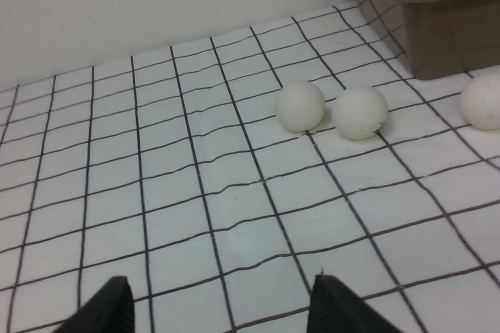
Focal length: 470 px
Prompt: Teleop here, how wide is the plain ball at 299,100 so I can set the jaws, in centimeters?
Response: 3.9 cm

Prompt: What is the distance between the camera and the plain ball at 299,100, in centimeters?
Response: 37.1 cm

